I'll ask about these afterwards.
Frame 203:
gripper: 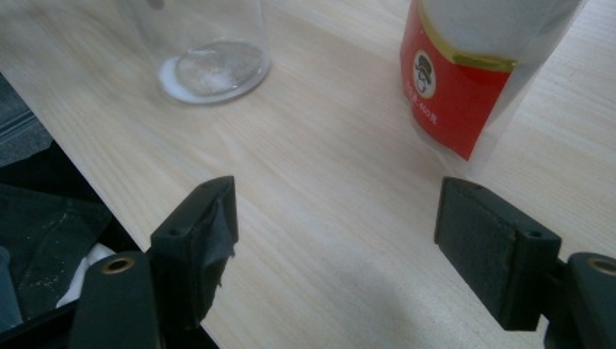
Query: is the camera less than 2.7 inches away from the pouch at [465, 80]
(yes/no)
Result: No.
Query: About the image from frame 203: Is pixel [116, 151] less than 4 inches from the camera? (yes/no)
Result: No.
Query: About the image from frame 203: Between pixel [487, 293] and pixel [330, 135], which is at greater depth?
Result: Pixel [330, 135].
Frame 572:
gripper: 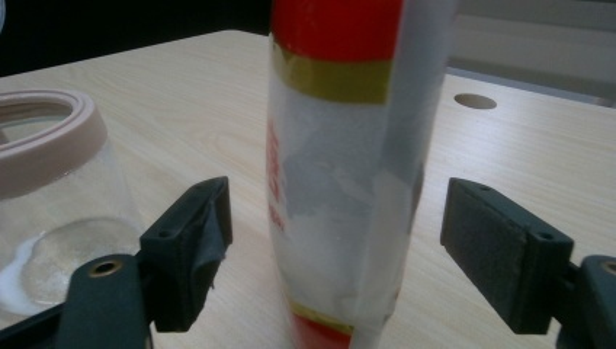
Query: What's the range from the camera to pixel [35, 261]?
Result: 5.7 inches.
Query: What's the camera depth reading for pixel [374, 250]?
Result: 2.9 inches.
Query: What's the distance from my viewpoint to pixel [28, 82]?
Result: 17.5 inches.
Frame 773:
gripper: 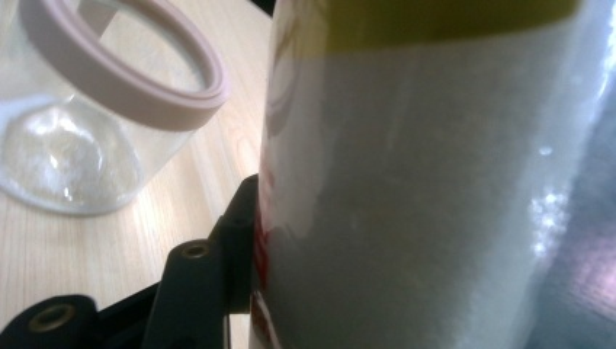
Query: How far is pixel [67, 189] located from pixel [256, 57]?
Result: 14.0 inches.
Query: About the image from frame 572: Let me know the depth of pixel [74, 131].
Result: 5.2 inches.
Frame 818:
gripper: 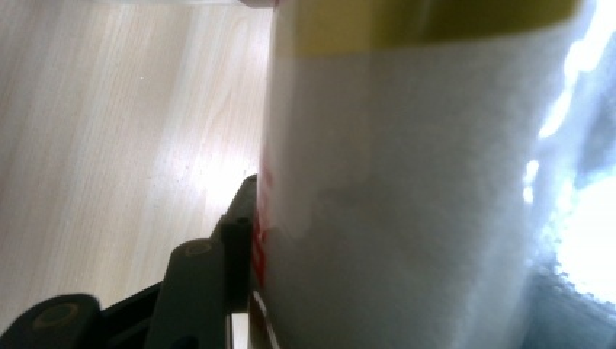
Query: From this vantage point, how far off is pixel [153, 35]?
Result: 7.3 inches.
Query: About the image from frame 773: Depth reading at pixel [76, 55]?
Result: 4.1 inches.
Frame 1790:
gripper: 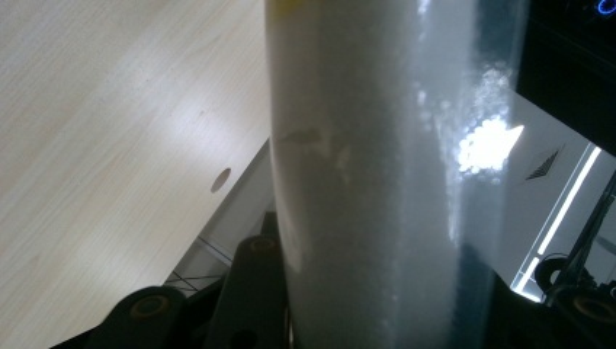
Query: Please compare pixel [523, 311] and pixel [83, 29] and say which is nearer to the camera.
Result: Pixel [523, 311].
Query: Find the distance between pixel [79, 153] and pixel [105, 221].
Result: 4.2 inches.
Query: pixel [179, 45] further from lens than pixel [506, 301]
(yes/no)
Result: Yes.
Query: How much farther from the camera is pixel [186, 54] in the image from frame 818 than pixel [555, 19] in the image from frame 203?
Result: 4.8 inches.
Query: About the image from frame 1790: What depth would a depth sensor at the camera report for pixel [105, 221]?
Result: 11.8 inches.
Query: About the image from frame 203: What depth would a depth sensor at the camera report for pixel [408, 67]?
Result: 6.4 inches.
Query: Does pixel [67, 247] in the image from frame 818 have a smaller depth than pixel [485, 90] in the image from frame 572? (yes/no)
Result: Yes.
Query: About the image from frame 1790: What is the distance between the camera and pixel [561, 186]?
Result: 96.4 inches.
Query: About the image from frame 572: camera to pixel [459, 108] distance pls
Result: 14.1 inches.
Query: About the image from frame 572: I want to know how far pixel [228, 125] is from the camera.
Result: 13.1 inches.
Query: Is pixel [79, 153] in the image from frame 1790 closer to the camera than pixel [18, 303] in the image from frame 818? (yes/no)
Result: No.
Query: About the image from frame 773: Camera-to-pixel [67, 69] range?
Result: 4.2 inches.
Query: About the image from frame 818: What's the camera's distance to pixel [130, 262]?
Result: 7.5 inches.
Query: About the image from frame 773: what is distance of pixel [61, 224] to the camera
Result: 6.0 inches.
